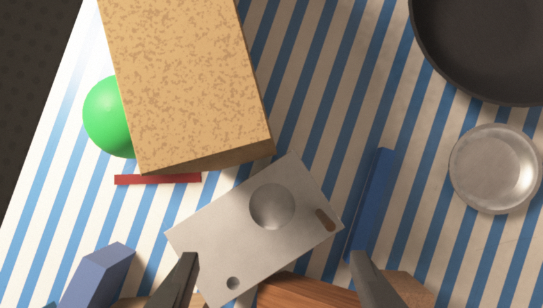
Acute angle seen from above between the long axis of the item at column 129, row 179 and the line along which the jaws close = 1°
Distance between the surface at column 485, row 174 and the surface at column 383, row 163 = 9 cm
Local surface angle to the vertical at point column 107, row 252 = 0°
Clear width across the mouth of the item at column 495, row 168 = 7 cm
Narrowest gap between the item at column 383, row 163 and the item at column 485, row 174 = 5 cm
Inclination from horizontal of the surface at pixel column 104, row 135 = 36°
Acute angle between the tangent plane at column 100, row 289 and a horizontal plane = 90°
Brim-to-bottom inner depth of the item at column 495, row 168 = 1 cm
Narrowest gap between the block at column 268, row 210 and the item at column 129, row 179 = 2 cm
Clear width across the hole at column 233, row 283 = 1 cm
